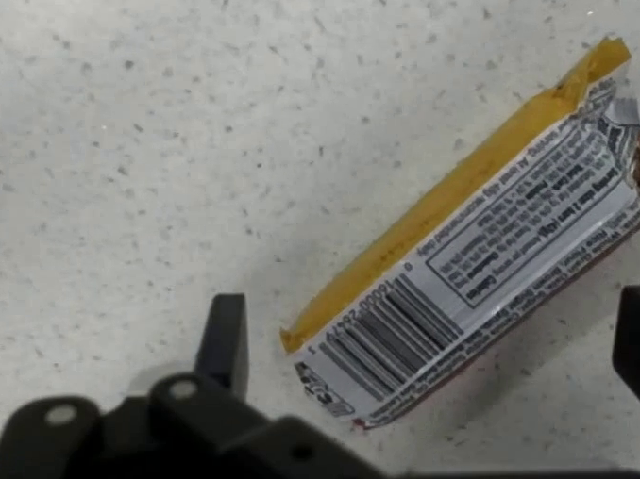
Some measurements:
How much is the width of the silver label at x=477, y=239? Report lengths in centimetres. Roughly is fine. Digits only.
3

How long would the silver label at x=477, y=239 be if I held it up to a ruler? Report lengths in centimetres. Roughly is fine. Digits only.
11

